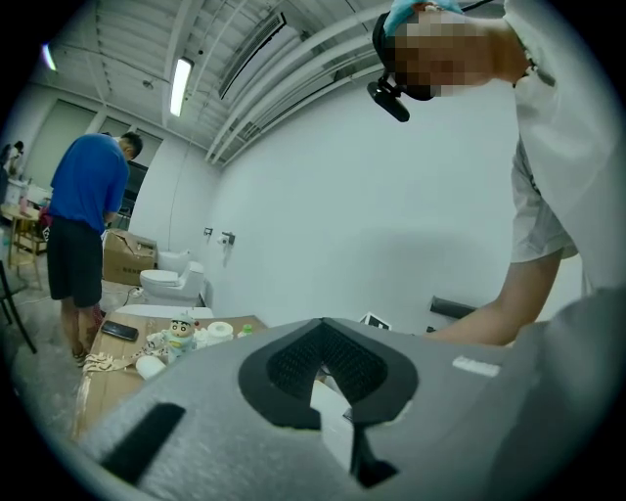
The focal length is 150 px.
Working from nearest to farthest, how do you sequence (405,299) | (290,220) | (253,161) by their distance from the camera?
(405,299)
(290,220)
(253,161)

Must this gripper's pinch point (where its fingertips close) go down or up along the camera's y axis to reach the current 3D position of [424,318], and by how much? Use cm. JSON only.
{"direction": "down", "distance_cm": 16.5}

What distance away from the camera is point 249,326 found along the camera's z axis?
1.530 feet

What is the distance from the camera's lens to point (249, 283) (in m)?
1.001

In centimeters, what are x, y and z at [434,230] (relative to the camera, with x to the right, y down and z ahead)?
(38.2, -5.9, 40.5)

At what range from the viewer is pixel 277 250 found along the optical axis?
879 mm

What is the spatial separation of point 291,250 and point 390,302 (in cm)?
54.7

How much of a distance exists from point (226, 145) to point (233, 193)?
127.9 centimetres

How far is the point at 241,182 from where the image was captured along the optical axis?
1.668 metres

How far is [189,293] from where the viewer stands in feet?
4.386

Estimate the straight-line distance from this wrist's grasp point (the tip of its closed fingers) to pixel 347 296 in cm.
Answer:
47.0

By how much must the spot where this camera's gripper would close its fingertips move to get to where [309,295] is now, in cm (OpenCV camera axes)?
(-4.4, 16.1, 55.0)

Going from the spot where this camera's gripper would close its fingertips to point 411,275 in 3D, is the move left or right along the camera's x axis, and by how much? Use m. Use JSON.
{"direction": "right", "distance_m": 0.296}

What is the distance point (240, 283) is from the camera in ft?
3.601

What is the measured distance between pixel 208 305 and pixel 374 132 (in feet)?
7.613

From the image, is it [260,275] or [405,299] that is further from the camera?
[260,275]

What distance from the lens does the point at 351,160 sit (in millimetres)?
678

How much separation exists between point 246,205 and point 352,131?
44.52 inches

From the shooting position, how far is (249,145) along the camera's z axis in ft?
6.439

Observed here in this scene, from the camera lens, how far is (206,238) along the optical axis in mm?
2226

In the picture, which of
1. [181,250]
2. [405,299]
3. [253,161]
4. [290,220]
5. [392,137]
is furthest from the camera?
[181,250]

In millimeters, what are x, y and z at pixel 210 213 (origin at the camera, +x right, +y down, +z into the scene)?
(-2066, -676, 2460)

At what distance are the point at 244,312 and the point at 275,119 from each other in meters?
2.240

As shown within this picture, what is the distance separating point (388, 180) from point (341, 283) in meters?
0.460

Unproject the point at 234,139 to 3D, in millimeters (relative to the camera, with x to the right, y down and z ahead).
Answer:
(-1459, -1921, 2037)

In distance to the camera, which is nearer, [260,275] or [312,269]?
[312,269]

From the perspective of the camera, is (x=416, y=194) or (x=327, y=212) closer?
(x=416, y=194)
